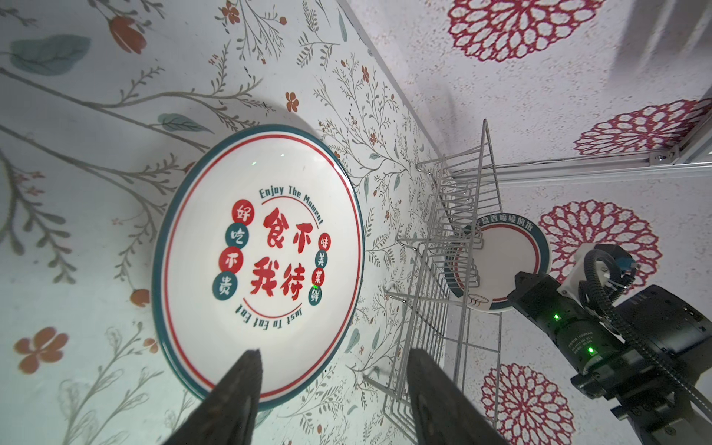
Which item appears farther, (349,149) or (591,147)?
(591,147)

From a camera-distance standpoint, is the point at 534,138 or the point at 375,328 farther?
the point at 534,138

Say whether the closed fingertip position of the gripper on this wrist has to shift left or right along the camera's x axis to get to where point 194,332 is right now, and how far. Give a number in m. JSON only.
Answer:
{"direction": "left", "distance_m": 0.088}

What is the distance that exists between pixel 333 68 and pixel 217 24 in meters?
0.130

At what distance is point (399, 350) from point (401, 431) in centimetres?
13.6

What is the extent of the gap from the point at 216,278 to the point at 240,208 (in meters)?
0.049

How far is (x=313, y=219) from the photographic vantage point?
0.806 ft

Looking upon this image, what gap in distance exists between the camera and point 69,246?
0.118 m

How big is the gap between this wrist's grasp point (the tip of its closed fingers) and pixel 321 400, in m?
0.214

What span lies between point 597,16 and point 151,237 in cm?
51.8

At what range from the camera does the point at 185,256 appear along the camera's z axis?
0.159 metres

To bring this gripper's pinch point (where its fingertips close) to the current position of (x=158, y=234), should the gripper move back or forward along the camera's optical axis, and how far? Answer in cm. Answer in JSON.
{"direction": "forward", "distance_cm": 3.1}

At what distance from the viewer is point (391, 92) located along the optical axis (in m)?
0.379

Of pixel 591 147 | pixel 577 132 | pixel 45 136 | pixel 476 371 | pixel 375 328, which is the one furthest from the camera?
pixel 476 371

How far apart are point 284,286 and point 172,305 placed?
3.64 inches

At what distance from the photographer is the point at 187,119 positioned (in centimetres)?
15.9

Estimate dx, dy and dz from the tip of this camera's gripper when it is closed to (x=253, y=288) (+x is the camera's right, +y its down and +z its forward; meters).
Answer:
(-0.062, -0.001, 0.100)

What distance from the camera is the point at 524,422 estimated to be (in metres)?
0.571

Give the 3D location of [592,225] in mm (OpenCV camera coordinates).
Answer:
(596, 10, 573)

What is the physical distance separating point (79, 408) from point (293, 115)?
0.739ft

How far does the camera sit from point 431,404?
80 millimetres

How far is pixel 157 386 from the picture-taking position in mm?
148

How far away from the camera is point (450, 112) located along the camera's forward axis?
1.676 feet

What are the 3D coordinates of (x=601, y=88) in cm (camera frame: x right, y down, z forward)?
(43.0, -19.9, 40.1)

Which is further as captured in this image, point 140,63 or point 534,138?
point 534,138

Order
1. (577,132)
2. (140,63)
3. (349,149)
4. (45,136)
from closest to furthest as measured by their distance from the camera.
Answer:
(45,136), (140,63), (349,149), (577,132)

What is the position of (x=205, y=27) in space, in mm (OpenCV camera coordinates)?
(-86, -121, 167)
